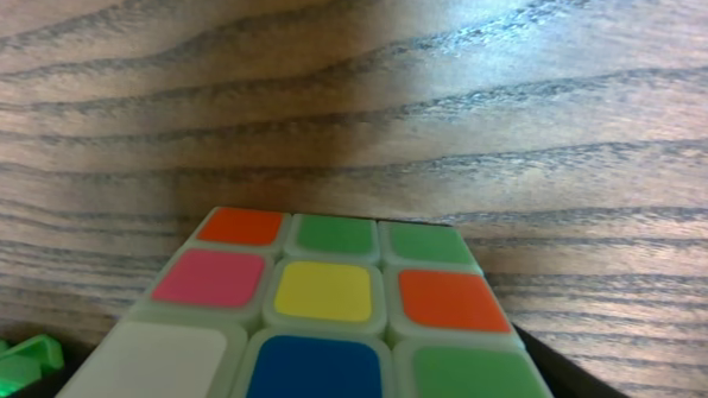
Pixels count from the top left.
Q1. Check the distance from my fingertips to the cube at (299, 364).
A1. 1.8 in.

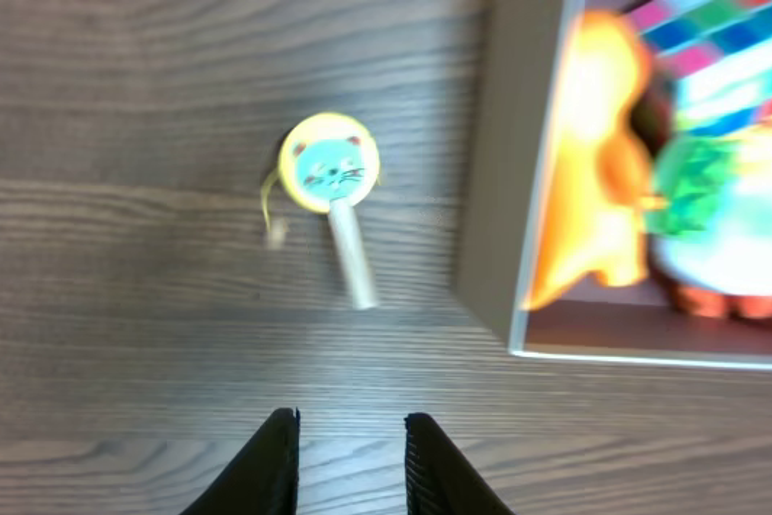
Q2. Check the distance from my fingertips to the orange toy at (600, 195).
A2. 7.4 in.

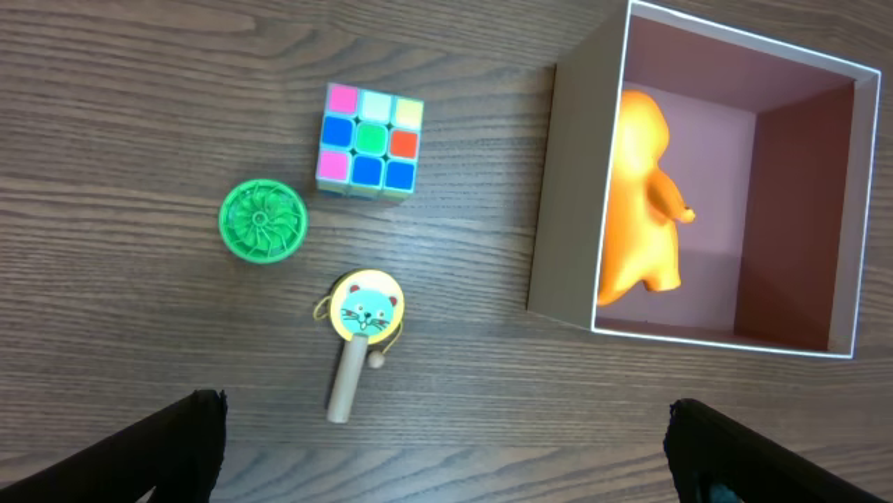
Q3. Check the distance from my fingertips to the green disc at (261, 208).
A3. 8.7 in.

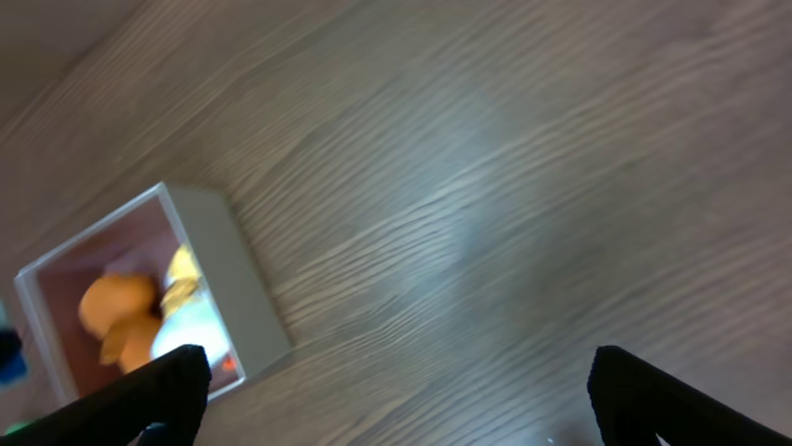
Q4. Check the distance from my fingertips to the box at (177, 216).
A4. 12.9 in.

